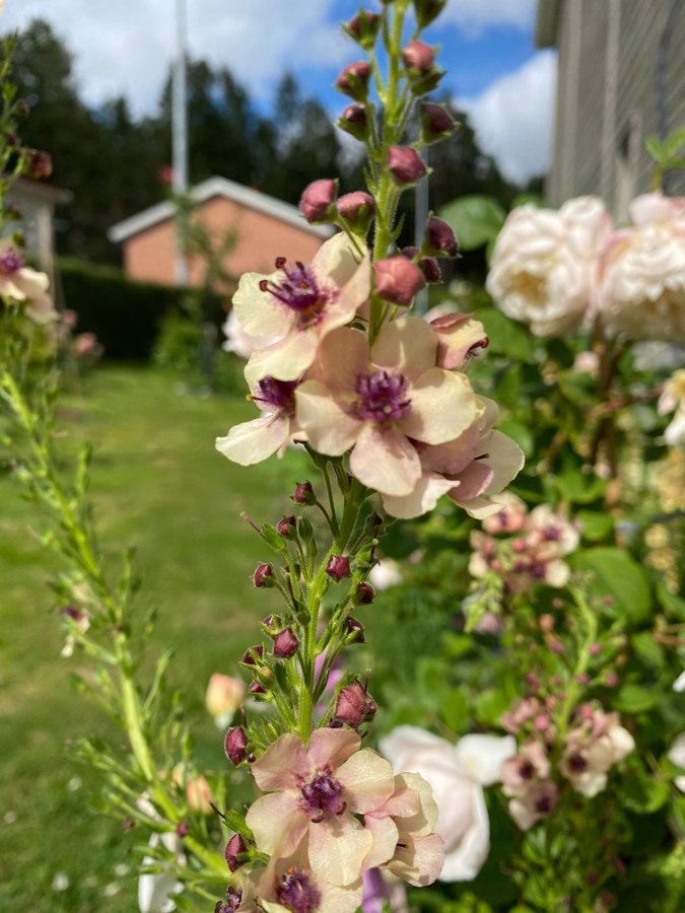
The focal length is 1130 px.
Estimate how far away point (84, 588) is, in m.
0.325
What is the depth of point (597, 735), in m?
0.351
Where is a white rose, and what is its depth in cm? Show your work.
Position in the image: (454, 789)
Edge pixels: (429, 732), (476, 874)
Span in the image = √((476 - 429)² + (874 - 732)²) = 150 px
Actual span ≈ 5.1 cm
Distance from the camera = focal length × actual span / span in the image = 1130 × 5.1 / 150 = 38.4 cm
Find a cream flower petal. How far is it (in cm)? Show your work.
Position in the image: (440, 407)
Edge pixels: (413, 436), (466, 377)
Span in the image = √((466 - 413)² + (436 - 377)²) = 79 px
Actual span ≈ 1.7 cm
Distance from the camera = focal length × actual span / span in the image = 1130 × 1.7 / 79 = 24.3 cm
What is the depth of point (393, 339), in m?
0.238
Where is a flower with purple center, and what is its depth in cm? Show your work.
Position in the image: (383, 403)
Edge pixels: (297, 409), (474, 397)
Span in the image = √((474 - 297)² + (409 - 397)²) = 177 px
Actual span ≈ 3.7 cm
Distance from the camera = focal length × actual span / span in the image = 1130 × 3.7 / 177 = 23.6 cm
